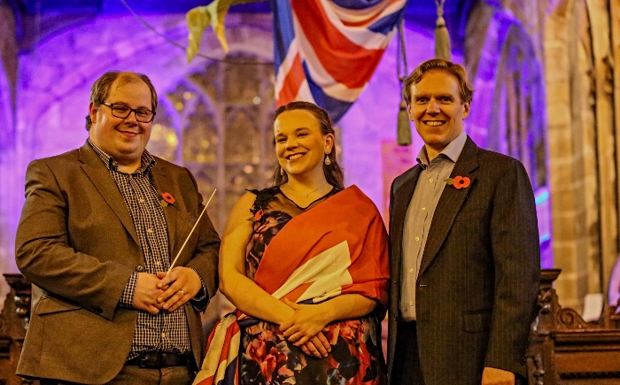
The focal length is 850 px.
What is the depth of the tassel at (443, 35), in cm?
581.6
